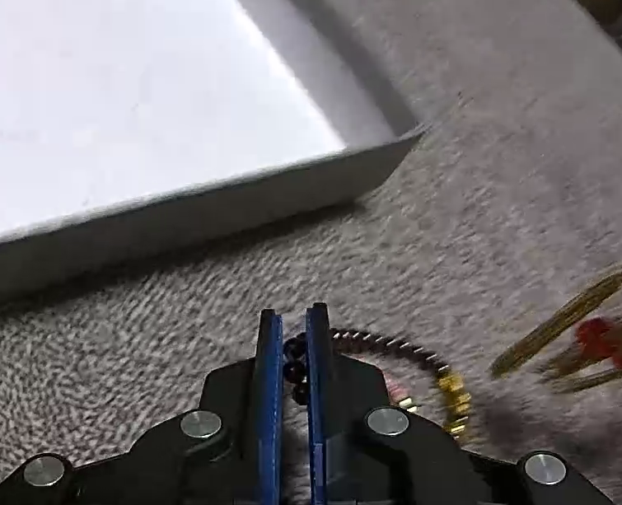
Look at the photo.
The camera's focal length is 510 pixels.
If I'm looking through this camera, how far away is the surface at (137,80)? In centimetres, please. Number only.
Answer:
18.0
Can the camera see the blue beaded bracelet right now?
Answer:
Nope.
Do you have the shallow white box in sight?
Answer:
Yep.
